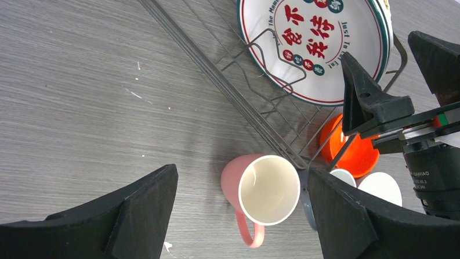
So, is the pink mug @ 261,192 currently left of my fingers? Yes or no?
no

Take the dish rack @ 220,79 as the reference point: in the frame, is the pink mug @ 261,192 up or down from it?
down

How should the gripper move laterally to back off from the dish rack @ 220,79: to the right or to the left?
right

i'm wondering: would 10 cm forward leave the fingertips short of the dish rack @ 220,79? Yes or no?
yes

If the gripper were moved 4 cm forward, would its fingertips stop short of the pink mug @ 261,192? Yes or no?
yes

